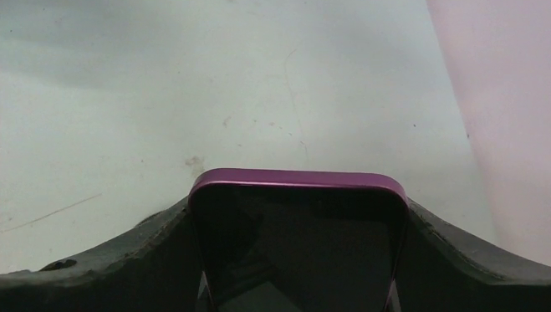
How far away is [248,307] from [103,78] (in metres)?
0.307

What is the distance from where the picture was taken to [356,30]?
23.21 inches

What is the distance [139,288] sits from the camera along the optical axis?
85 mm

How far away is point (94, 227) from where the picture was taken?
0.322m

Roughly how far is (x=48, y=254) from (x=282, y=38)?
367mm

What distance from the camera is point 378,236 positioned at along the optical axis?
0.375 feet

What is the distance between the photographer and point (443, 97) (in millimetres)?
670

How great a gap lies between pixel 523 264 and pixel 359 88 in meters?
0.502

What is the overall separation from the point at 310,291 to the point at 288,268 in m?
0.014

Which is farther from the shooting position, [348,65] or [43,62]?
[348,65]

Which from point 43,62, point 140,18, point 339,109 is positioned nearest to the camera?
point 43,62

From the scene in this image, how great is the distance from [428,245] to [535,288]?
45 millimetres

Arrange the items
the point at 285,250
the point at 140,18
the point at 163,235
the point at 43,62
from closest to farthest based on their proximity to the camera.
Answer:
the point at 163,235
the point at 285,250
the point at 43,62
the point at 140,18

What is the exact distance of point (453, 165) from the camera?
623 millimetres

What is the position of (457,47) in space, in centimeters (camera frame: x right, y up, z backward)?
(36.6, 21.8, -69.5)

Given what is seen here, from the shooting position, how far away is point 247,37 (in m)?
0.468

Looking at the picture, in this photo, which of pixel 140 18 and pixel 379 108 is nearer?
pixel 140 18

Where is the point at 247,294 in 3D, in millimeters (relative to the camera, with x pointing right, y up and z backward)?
(-10, -51, -134)

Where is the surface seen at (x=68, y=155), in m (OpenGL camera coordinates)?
(-0.182, 0.001, -0.329)

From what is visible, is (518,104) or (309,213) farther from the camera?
(518,104)

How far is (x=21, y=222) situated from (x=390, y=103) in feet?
1.653

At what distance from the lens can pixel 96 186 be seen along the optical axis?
33.2 centimetres

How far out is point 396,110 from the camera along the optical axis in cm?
58.3
